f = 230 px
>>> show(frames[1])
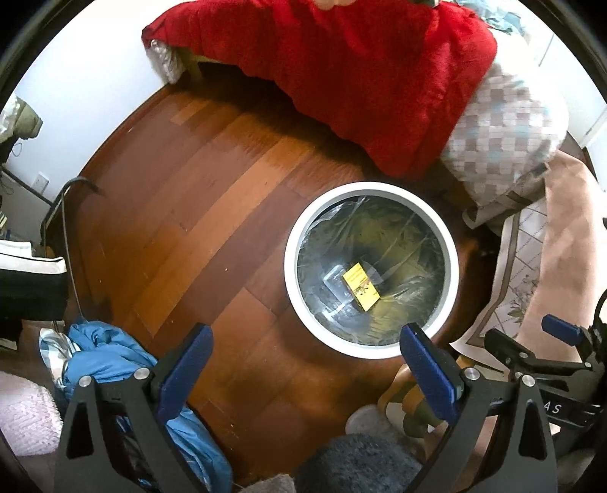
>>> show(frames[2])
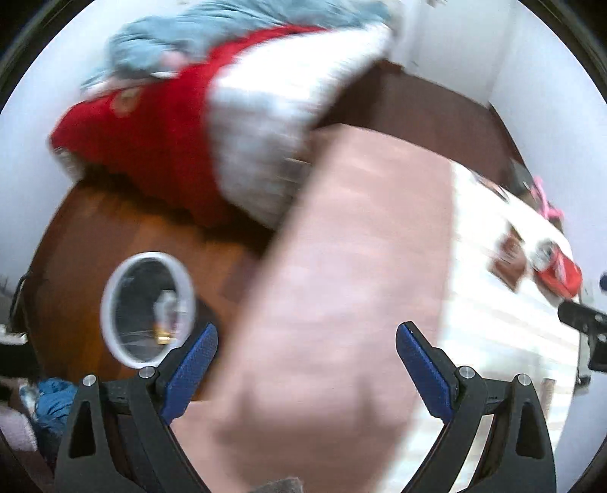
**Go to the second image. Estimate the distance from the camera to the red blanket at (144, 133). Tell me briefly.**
Close to 44.6 centimetres.

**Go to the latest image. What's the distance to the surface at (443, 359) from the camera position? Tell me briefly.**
Maybe 7.4 centimetres.

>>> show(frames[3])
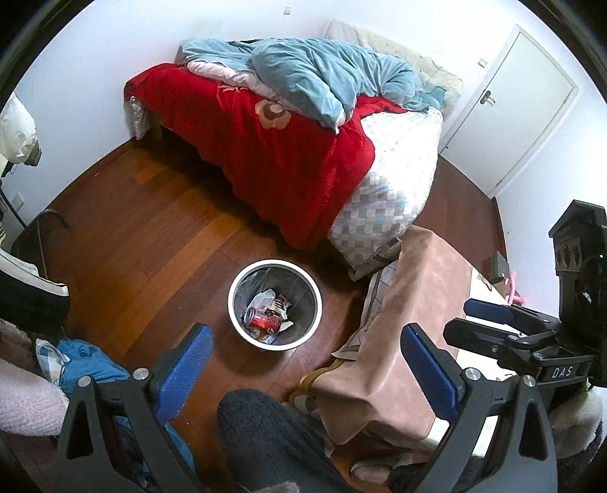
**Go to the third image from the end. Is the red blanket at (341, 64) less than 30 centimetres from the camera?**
no

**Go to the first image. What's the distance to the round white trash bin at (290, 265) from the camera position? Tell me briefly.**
It's roughly 30.4 centimetres from the lens.

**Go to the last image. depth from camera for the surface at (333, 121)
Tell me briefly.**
58.0 centimetres or so.

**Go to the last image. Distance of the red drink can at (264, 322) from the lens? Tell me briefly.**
It's 68.0 centimetres away.

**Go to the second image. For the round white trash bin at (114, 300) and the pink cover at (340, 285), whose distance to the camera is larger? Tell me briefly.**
The round white trash bin, it's more distant.

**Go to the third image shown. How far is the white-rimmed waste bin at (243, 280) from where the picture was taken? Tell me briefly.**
About 61.4 centimetres from the camera.

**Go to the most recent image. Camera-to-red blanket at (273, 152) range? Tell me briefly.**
About 71.2 centimetres from the camera.

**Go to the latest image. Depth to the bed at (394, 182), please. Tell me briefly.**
It's 64.1 centimetres away.

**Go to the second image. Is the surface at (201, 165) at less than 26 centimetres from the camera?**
no

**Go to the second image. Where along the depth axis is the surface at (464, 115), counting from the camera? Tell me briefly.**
129.3 centimetres from the camera.

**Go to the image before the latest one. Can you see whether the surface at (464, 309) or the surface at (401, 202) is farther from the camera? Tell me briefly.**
Probably the surface at (401, 202).

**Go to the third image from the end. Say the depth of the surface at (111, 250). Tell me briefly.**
About 63.4 centimetres.

